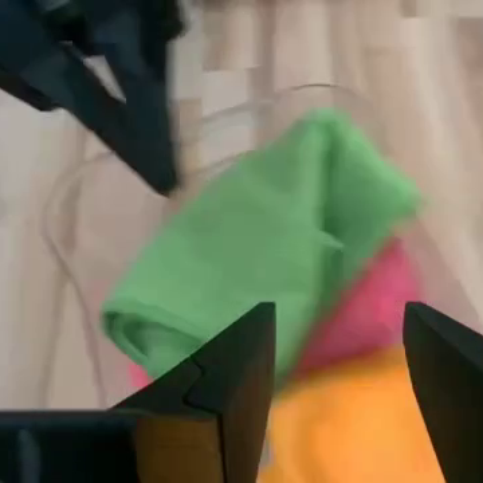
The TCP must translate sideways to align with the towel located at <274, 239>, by 25 mm to the left.
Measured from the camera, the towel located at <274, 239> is 195 mm away.
